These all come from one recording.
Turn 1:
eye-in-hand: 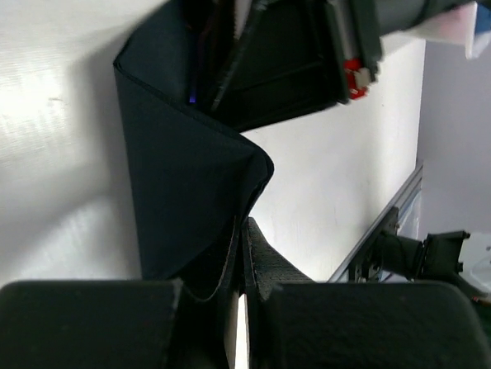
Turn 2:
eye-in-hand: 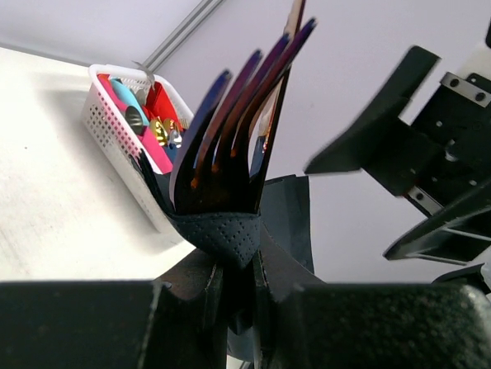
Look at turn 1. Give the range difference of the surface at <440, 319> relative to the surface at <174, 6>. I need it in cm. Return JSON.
{"result_cm": -14.8}
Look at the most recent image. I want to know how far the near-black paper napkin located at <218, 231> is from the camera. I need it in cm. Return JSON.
{"result_cm": 9.0}
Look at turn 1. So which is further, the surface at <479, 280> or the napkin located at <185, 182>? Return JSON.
{"result": "surface at <479, 280>"}
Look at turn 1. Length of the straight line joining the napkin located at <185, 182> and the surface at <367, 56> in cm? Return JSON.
{"result_cm": 10.9}
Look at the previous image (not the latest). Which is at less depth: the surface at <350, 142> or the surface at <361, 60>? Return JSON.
{"result": "surface at <361, 60>"}
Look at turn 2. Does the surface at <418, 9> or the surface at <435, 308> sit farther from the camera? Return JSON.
{"result": "surface at <418, 9>"}
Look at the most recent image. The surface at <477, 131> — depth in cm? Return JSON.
{"result_cm": 22.3}
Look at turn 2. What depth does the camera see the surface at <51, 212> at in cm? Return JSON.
{"result_cm": 45.6}
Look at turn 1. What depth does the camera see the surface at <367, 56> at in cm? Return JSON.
{"result_cm": 16.2}
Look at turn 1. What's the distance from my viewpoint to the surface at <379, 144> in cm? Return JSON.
{"result_cm": 49.4}
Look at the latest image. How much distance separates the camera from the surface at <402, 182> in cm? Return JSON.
{"result_cm": 25.7}
